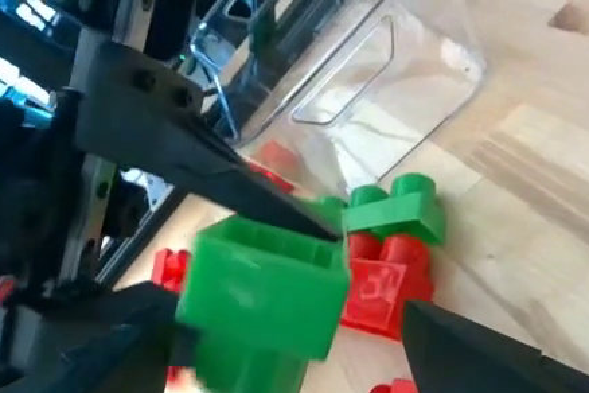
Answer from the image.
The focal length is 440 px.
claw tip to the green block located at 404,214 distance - 16.6 centimeters
